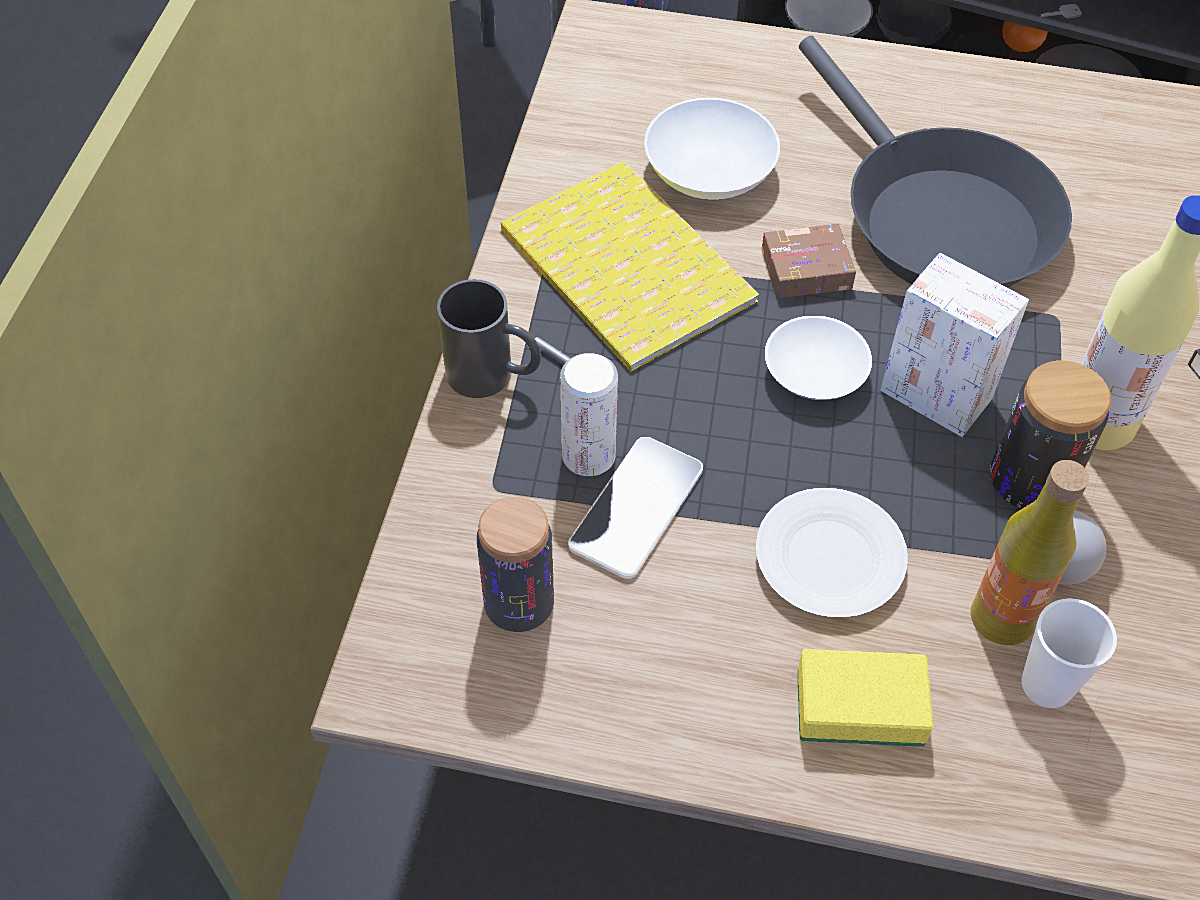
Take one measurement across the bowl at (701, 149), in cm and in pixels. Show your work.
Physical span ≈ 15.2 cm
Edges: (645, 149), (779, 149)
Apparent span = 779 − 645 = 134 px
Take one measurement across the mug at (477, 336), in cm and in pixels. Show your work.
Physical span ≈ 11.6 cm
Edges: (449, 287), (505, 385)
Apparent span = √((505 − 449)² + (385 − 287)²) = 113 px
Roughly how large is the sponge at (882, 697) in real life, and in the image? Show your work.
Physical span ≈ 11.4 cm
Edges: (798, 694), (930, 700)
Apparent span = √((930 − 798)² + (700 − 694)²) = 132 px
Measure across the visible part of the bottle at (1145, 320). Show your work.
Physical span ≈ 7.5 cm
Edges: (1108, 302), (1184, 340)
Apparent span = √((1184 − 1108)² + (340 − 302)²) = 85 px
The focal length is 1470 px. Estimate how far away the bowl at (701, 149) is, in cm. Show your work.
Depth = focal length × physical span ÷ apparent span = 1470 × 15.2 ÷ 134 = 166.7 cm
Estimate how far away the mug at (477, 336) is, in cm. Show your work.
Depth = focal length × physical span ÷ apparent span = 1470 × 11.6 ÷ 113 = 150.9 cm
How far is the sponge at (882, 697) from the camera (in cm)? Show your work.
Depth = focal length × physical span ÷ apparent span = 1470 × 11.4 ÷ 132 = 127.0 cm
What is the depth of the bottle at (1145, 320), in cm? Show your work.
Depth = focal length × physical span ÷ apparent span = 1470 × 7.5 ÷ 85 = 129.7 cm
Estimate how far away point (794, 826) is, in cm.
124.7
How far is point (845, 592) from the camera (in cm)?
137.0
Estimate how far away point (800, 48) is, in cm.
172.7
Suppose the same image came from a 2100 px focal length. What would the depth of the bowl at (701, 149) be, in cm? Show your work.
Depth = focal length × physical span ÷ apparent span = 2100 × 15.2 ÷ 134 = 238.2 cm
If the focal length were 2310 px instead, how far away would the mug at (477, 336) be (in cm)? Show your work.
Depth = focal length × physical span ÷ apparent span = 2310 × 11.6 ÷ 113 = 237.1 cm
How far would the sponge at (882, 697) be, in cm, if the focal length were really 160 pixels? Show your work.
Depth = focal length × physical span ÷ apparent span = 160 × 11.4 ÷ 132 = 13.8 cm
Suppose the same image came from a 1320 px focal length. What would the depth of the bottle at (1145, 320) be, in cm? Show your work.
Depth = focal length × physical span ÷ apparent span = 1320 × 7.5 ÷ 85 = 116.5 cm
